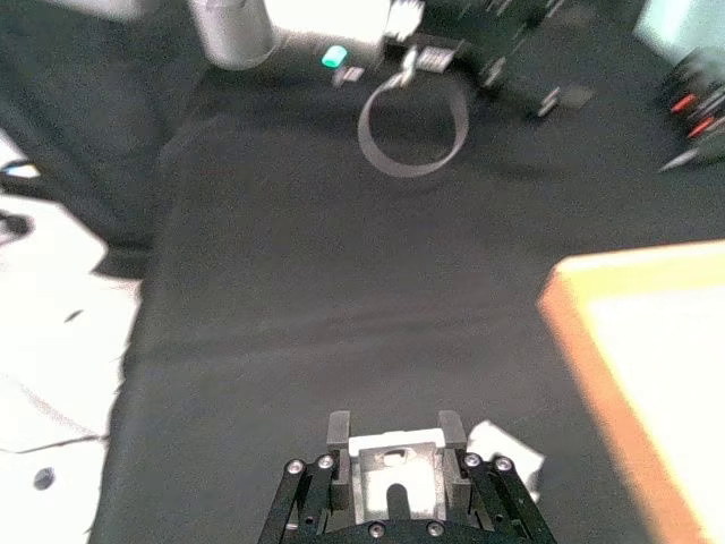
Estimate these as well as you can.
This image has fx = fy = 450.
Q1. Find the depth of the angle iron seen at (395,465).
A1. Roughly 145 millimetres

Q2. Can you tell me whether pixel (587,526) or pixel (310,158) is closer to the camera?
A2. Pixel (587,526)

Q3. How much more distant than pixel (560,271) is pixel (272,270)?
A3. Roughly 45 millimetres

